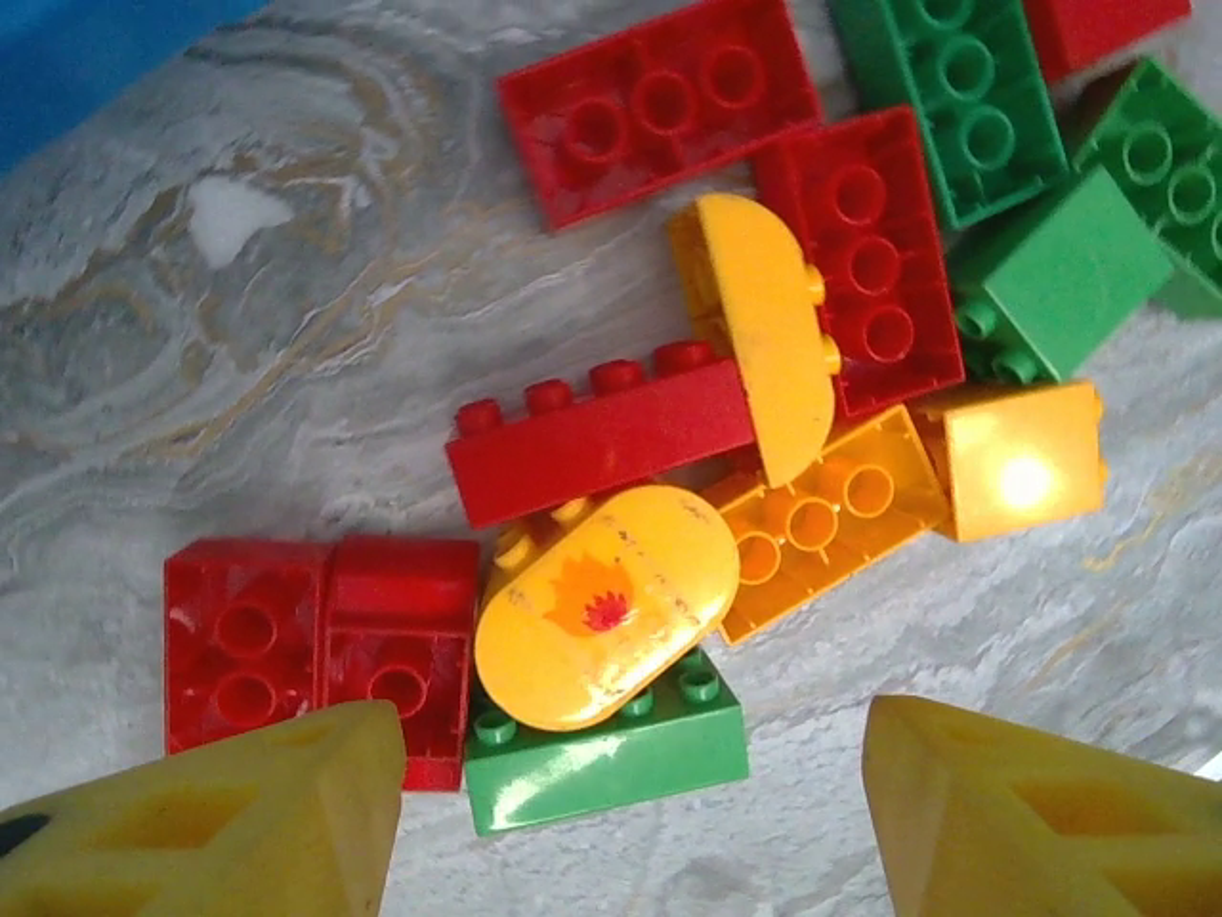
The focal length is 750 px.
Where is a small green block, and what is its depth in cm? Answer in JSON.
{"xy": [676, 740], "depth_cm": 17.0}
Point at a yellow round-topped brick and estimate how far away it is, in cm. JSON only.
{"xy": [608, 591], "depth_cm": 16.2}
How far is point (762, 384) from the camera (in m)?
0.160
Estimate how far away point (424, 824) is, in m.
0.196
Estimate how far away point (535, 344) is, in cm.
18.2
